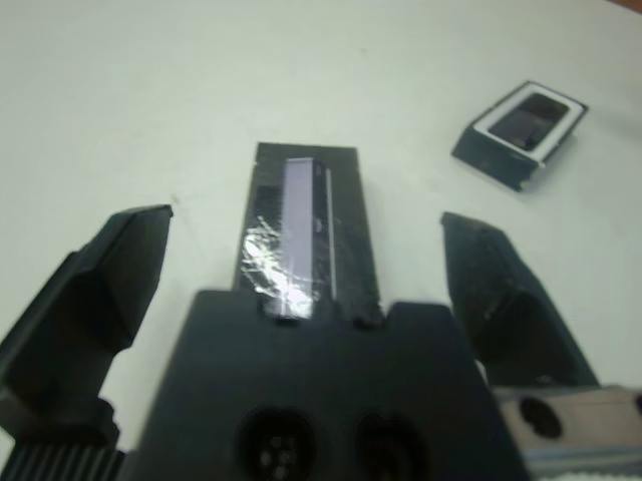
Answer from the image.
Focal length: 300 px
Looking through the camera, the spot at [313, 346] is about 2.0 in away.
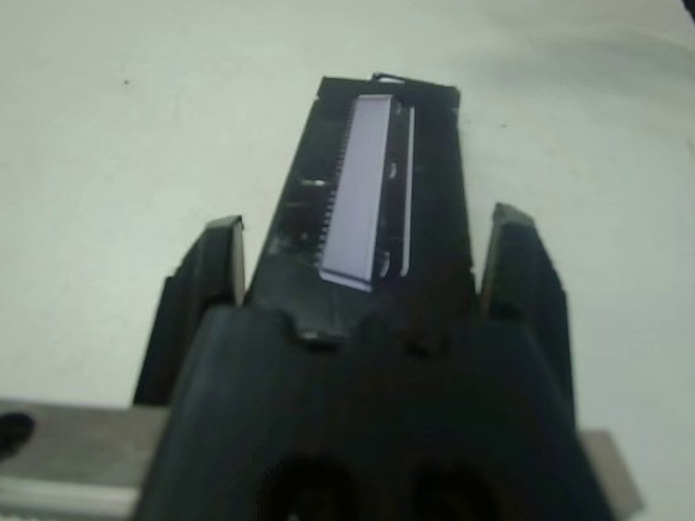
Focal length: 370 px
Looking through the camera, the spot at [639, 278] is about 6.7 in away.
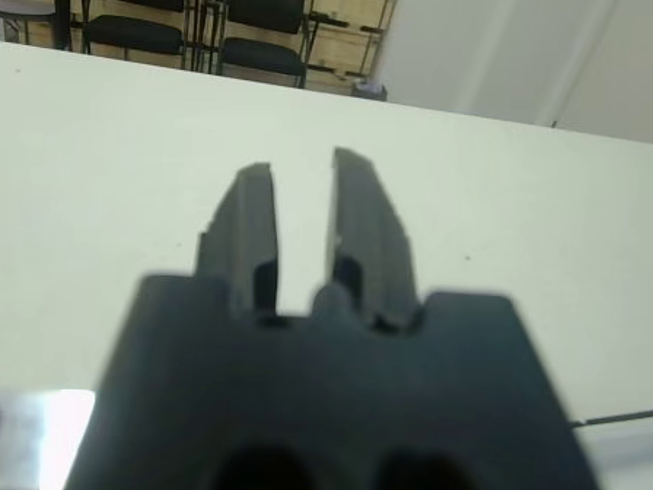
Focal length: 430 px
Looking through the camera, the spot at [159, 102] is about 17.3 in away.
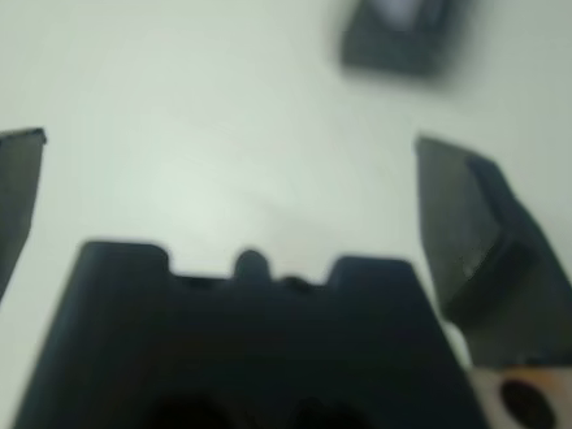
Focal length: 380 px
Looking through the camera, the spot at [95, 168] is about 6.8 in away.
